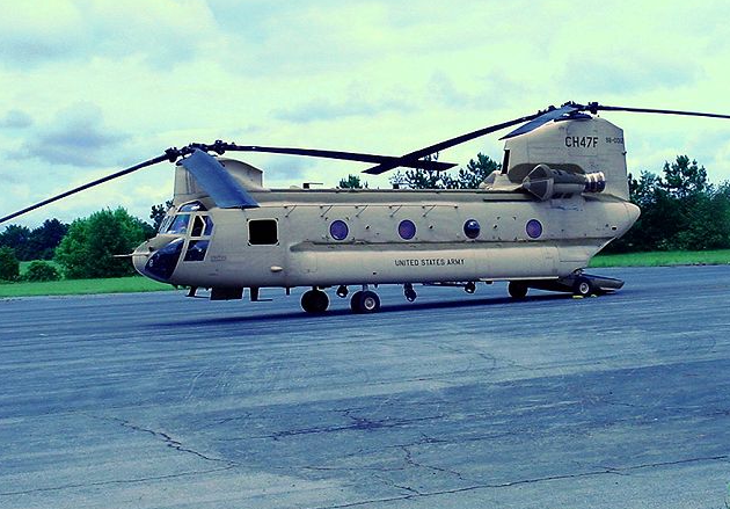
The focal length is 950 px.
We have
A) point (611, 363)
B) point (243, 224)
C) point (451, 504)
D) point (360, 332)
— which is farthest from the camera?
point (243, 224)

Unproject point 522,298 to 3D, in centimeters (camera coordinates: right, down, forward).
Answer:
(469, 131, 2839)

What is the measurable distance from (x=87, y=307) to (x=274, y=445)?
2958 cm

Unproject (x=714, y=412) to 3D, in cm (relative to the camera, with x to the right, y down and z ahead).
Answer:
(371, 167, 1012)

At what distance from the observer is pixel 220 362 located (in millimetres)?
15315

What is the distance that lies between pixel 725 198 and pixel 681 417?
73.3 m

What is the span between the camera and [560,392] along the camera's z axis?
451 inches

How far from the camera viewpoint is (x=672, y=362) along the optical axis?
1361 cm

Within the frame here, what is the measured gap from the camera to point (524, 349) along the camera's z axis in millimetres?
15434

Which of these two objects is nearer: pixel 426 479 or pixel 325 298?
pixel 426 479

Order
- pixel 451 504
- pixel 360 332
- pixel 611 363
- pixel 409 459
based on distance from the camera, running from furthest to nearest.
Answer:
pixel 360 332, pixel 611 363, pixel 409 459, pixel 451 504

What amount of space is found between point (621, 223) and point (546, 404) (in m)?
18.9

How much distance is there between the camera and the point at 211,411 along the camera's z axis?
35.8ft

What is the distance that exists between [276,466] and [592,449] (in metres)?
2.83

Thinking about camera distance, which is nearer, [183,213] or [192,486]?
[192,486]

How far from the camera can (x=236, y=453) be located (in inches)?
344

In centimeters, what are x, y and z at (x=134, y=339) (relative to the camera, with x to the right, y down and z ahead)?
(-490, 180, 2024)

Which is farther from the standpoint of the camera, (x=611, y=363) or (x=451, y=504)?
(x=611, y=363)

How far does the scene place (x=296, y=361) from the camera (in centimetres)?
1510

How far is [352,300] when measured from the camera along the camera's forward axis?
25079mm

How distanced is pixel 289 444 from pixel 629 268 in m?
46.9

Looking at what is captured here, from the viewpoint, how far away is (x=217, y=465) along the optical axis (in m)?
8.27

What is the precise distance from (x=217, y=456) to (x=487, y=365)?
6024mm
